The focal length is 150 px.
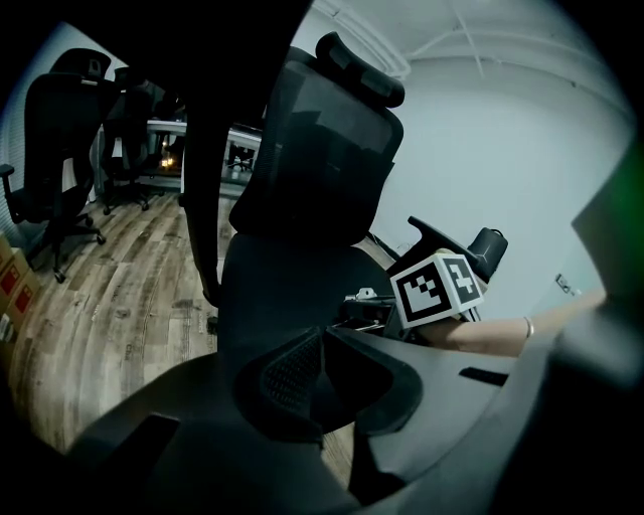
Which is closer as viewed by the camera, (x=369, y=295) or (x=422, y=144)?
(x=369, y=295)

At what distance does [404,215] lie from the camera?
1803 millimetres

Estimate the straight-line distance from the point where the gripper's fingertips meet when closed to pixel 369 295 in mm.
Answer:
199

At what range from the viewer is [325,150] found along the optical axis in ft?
1.177

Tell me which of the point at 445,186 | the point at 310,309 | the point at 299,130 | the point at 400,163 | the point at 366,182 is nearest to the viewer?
the point at 310,309

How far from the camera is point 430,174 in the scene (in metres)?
1.454

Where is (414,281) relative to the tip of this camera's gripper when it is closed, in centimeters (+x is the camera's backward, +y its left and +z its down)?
(-4.5, -9.6, -2.5)

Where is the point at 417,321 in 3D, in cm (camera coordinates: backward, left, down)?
(-13.8, -10.1, 6.9)

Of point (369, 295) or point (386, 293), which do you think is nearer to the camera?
point (369, 295)

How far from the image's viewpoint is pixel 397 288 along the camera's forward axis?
0.169 meters

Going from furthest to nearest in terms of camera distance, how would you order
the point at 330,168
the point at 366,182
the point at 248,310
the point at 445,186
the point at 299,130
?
1. the point at 445,186
2. the point at 366,182
3. the point at 330,168
4. the point at 299,130
5. the point at 248,310

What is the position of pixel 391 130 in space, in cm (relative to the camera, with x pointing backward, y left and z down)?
(-42.0, -24.9, -44.8)

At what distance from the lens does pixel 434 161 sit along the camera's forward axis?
1388 millimetres

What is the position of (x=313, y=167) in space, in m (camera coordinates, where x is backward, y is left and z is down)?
(-0.365, 0.021, -0.233)

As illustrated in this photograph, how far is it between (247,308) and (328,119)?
1.590 feet

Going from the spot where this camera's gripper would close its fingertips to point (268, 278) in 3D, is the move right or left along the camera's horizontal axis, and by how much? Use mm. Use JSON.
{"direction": "left", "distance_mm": 114}

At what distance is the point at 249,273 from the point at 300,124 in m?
0.370

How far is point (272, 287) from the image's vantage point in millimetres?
277

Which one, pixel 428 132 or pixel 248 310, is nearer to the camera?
pixel 248 310

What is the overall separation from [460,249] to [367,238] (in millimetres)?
1991

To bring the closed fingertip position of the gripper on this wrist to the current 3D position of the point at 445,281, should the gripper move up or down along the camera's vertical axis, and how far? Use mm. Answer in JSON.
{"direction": "up", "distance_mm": 28}

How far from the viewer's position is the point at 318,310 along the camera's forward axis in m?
0.275

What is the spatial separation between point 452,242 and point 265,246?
0.473 meters

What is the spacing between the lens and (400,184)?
1.789m

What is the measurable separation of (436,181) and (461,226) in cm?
59.8

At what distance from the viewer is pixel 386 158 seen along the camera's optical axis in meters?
0.455

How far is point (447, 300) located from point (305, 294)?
0.772ft
